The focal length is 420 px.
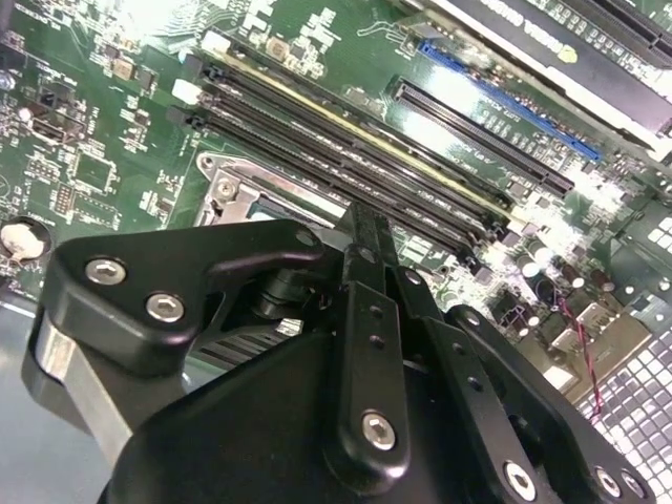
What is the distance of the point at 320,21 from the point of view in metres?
0.16

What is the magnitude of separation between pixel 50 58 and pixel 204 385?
6.83 inches

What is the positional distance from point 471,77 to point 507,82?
0.138ft

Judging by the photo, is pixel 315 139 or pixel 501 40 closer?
pixel 501 40

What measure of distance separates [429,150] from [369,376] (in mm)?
136

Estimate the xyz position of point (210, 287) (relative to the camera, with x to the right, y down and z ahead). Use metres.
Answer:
(-0.026, 0.008, 0.086)

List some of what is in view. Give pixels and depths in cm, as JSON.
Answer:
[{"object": "socket", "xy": [244, 189], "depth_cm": 18.9}]

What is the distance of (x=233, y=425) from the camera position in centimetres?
6.1

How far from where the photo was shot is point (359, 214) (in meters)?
0.15

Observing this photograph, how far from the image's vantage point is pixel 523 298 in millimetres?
223

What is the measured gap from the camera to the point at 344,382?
69 mm

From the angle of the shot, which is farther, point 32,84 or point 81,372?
point 32,84

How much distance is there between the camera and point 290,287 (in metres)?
0.11

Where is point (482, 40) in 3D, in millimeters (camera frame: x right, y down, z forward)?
(37, -53, 104)

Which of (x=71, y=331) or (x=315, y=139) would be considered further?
(x=315, y=139)

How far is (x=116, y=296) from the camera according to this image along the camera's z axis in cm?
6.8

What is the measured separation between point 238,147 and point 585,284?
18.6cm

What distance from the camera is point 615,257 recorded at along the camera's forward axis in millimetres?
210
